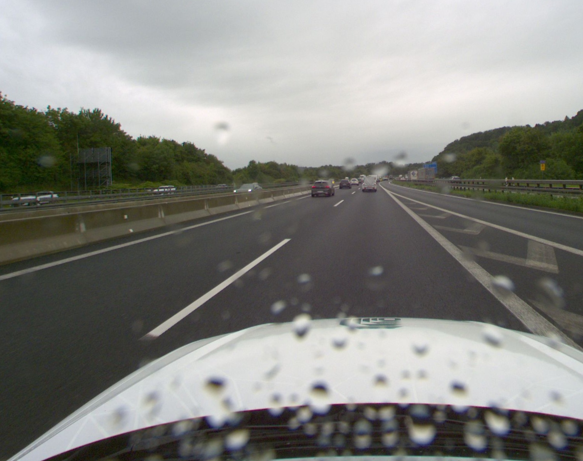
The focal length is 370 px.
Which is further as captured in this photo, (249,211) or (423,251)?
(249,211)

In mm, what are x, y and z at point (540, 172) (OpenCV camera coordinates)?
(35670, -7867, 47222)

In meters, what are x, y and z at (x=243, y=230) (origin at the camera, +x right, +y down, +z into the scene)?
(-1.37, -0.05, 12.25)

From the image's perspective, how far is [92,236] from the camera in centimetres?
1072

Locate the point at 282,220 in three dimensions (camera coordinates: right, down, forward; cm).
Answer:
(-22, -44, 1502)

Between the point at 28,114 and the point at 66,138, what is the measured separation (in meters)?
11.2

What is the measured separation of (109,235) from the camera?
11.3 m

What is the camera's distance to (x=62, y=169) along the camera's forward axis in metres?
63.0

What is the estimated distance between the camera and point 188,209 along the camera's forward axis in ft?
51.3

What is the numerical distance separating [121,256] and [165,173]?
8104 centimetres

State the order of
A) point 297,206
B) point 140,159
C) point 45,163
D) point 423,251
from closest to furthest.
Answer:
point 423,251 < point 297,206 < point 45,163 < point 140,159

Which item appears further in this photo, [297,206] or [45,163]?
[45,163]

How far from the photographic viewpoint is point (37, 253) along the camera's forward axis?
9148 millimetres

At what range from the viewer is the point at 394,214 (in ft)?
51.3

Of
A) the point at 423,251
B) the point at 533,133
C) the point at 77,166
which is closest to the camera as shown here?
the point at 423,251

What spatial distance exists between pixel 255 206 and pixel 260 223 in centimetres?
925

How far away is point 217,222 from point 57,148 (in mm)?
52005

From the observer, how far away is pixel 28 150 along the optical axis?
55253mm

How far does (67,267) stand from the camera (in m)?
8.00

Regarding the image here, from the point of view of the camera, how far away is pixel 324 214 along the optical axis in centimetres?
1635

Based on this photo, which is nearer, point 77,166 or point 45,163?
point 45,163

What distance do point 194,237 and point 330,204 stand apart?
12.7 meters

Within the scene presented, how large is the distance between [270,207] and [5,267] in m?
14.6
